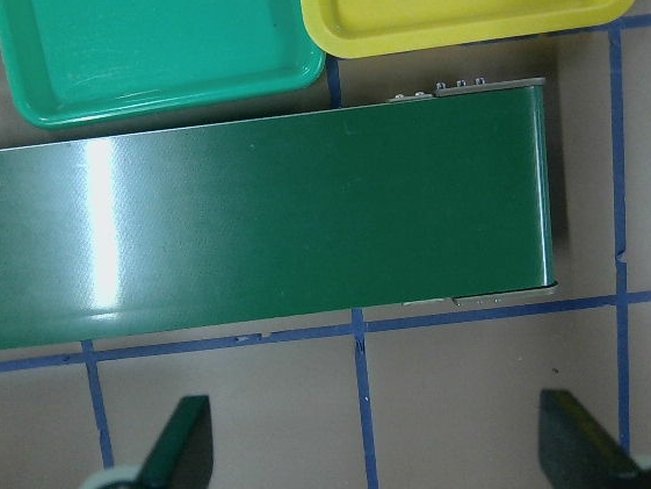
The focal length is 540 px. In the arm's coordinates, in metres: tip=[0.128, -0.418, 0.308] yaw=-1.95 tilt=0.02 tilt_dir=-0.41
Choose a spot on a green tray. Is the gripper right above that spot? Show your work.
Green tray: pixel (122, 23)
Going straight down, the gripper lands at: (348, 258)
Gap right in the picture ≈ -0.180 m
Gap up in the picture ≈ 0.189 m
Picture right, in the arm's axes = (cos(yaw), sin(yaw)) = (cos(-1.95), sin(-1.95)) = (-0.370, -0.929)
Picture up, in the arm's axes = (-sin(yaw), cos(yaw)) = (0.929, -0.370)
Move = gap right · picture right + gap up · picture up = -0.180 · (-0.370, -0.929) + 0.189 · (0.929, -0.370) = (0.242, 0.097) m
Target = tip + move = (0.128, -0.418) + (0.242, 0.097) = (0.370, -0.321) m
Distance to move = √(0.242² + 0.097²) = 0.261 m
Lined up (within 0.02 m)? 0.261 ≥ 0.02, so no
